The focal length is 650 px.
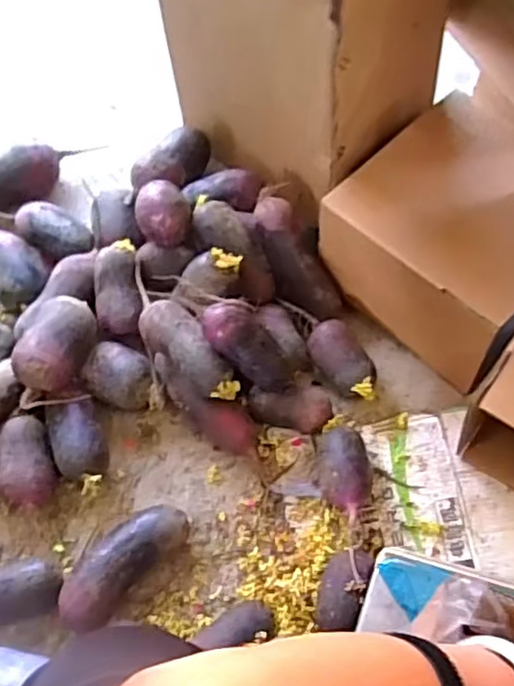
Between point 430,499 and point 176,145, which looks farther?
point 176,145

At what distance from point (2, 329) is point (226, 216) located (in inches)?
12.24

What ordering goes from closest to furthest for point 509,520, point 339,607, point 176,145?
point 339,607
point 509,520
point 176,145

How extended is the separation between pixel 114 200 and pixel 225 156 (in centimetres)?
18.3

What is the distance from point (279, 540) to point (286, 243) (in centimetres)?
35.9

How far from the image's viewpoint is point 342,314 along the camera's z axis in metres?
0.87

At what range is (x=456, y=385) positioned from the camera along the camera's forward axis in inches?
30.49

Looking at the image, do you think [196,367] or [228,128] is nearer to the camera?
[196,367]

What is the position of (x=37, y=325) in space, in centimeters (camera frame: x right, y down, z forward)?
(-25.0, -1.3, 80.4)

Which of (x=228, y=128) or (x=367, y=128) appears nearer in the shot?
(x=367, y=128)

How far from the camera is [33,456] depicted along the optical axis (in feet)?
2.50

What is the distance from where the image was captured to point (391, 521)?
28.69 inches

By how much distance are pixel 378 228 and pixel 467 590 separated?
1.641ft

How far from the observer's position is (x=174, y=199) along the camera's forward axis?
83.5cm

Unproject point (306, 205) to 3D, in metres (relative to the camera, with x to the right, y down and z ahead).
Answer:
(0.069, -0.173, 0.906)

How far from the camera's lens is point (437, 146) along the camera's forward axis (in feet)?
2.70

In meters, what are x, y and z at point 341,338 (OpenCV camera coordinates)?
(0.105, -0.003, 0.799)

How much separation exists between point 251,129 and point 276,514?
1.646 feet

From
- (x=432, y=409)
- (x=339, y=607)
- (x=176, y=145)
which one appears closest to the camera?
(x=339, y=607)

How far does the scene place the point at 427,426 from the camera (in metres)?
0.78

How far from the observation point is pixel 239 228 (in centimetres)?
84.4

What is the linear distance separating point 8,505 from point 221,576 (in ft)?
0.89

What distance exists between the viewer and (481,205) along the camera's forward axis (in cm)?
78.7
